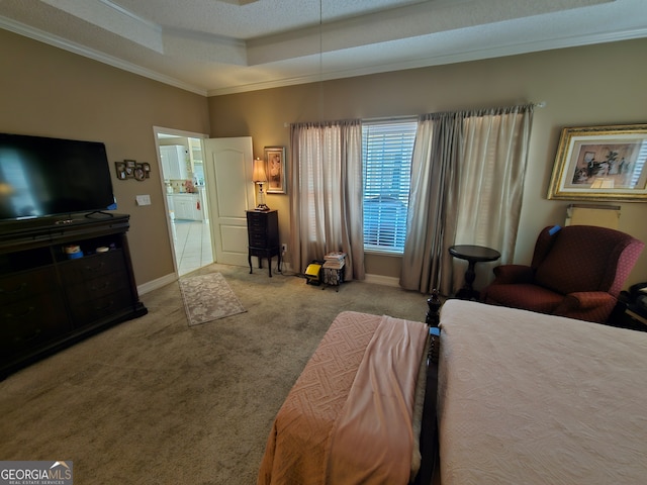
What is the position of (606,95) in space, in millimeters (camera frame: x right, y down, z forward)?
(2726, -1419, 2451)

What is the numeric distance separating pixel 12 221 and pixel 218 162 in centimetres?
252

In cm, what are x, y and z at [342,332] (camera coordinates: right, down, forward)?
(12, 58, 162)

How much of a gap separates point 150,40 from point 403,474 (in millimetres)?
4009

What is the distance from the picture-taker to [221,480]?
134 cm

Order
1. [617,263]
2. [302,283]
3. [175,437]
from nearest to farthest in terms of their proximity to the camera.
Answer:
[175,437] → [617,263] → [302,283]

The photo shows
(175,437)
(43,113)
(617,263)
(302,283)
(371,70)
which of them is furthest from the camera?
(302,283)

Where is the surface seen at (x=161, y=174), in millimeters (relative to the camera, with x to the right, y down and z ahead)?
(-2270, -955, 3555)

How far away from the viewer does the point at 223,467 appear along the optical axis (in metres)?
1.40

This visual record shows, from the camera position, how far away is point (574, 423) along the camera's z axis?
95cm

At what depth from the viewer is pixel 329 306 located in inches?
123

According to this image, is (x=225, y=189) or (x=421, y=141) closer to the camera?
(x=421, y=141)

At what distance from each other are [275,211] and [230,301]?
4.97ft

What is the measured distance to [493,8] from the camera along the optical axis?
218 centimetres

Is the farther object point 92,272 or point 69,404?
point 92,272

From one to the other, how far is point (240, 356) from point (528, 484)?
2.06 m

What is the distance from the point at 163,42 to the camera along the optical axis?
2777 mm

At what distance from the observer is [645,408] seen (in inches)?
40.2

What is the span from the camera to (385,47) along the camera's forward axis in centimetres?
263

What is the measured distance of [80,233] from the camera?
7.78ft

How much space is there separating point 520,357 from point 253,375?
1809mm

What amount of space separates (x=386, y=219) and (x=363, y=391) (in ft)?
8.78

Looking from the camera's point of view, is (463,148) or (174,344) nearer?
(174,344)
